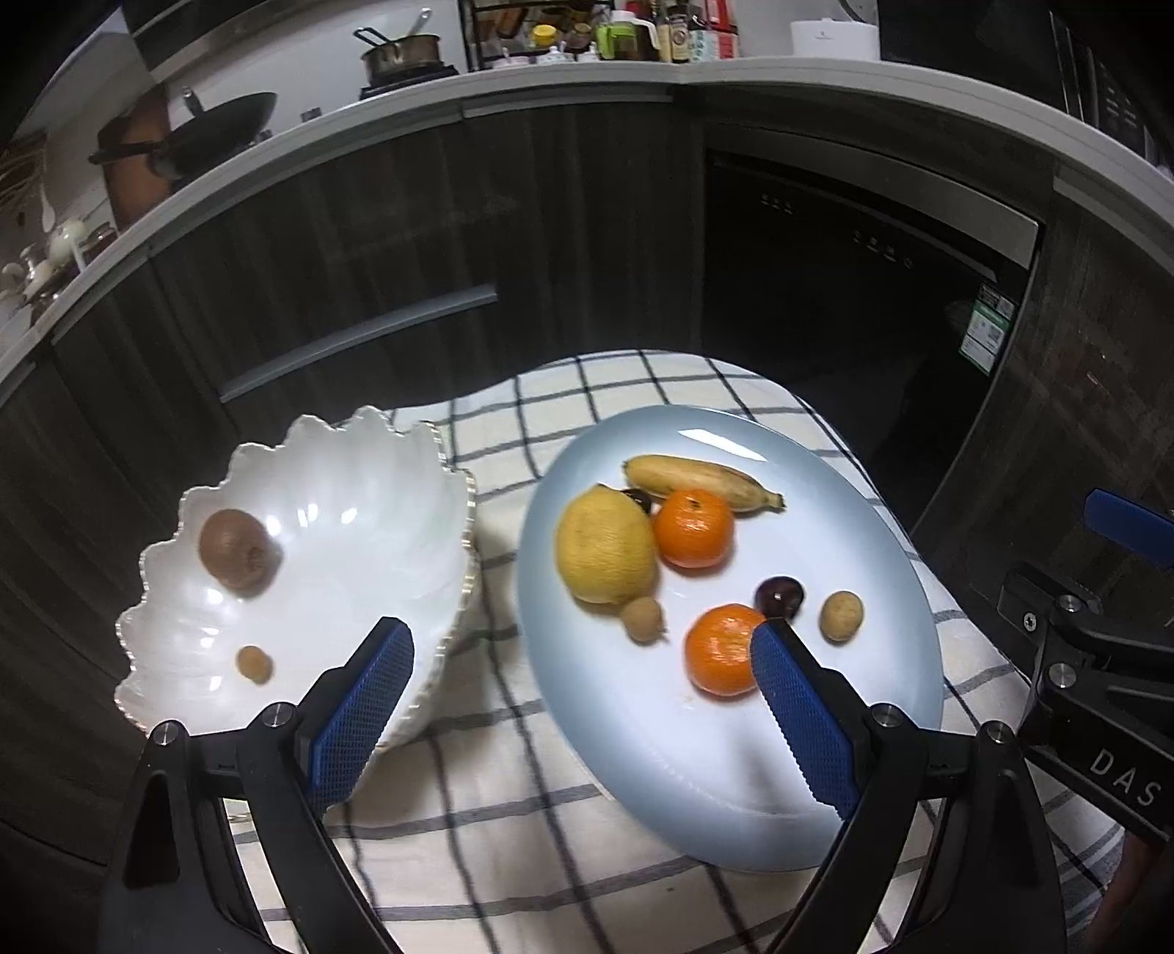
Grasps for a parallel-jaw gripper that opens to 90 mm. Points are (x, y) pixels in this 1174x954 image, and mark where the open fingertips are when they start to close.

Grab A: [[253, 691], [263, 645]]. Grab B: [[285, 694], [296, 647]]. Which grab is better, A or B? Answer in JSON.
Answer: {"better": "A", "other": "misses"}

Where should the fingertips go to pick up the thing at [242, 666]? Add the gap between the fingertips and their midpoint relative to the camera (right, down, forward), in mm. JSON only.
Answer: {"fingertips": [[246, 695], [274, 640]], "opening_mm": 45, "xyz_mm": [-213, 112, 226]}

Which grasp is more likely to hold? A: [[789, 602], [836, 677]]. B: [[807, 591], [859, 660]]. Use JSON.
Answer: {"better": "B", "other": "slips"}

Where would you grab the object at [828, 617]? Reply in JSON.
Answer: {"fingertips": [[805, 598], [864, 648]]}

